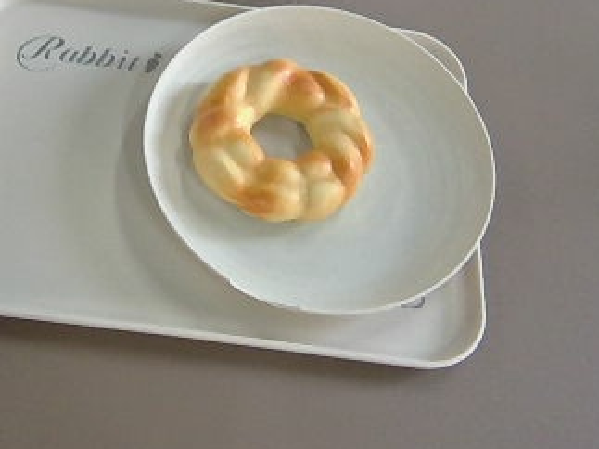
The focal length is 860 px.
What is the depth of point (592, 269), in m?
0.459
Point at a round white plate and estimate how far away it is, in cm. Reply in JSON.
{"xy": [410, 227], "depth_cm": 45.7}
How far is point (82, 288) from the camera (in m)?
0.429
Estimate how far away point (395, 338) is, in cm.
43.3
